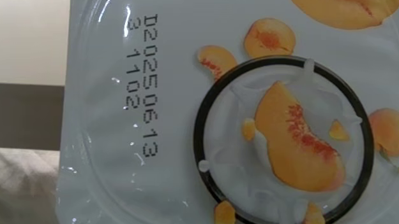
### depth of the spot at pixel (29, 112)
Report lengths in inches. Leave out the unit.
15.2

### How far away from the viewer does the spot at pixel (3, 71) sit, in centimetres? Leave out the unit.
37.5

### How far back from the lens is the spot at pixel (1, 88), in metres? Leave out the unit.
0.368

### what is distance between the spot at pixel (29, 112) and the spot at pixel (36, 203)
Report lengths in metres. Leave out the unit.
0.379

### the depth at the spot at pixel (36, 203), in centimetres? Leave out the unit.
71.0

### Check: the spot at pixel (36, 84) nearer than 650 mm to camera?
Yes

